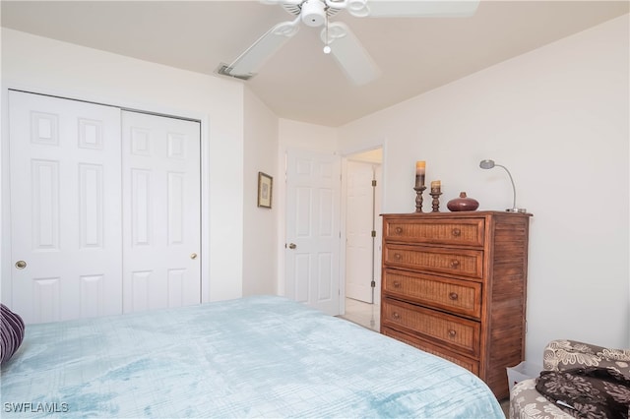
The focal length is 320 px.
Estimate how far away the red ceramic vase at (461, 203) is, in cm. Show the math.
Endpoints: (446, 204), (479, 202)
Physical span ≈ 23.8 cm
Span in pixels = √((479 − 446)² + (204 − 202)²) = 33 px
Depth = focal length × physical span ÷ span in pixels = 320 × 23.8 ÷ 33 = 230.8 cm
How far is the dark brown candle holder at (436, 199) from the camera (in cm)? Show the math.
Endpoints: (436, 187), (437, 212)
Physical span ≈ 21.2 cm
Span in pixels = √((437 − 436)² + (212 − 187)²) = 25 px
Depth = focal length × physical span ÷ span in pixels = 320 × 21.2 ÷ 25 = 271.4 cm
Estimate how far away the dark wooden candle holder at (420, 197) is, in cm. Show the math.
Endpoints: (420, 186), (421, 212)
Physical span ≈ 23.3 cm
Span in pixels = √((421 − 420)² + (212 − 186)²) = 26 px
Depth = focal length × physical span ÷ span in pixels = 320 × 23.3 ÷ 26 = 286.8 cm
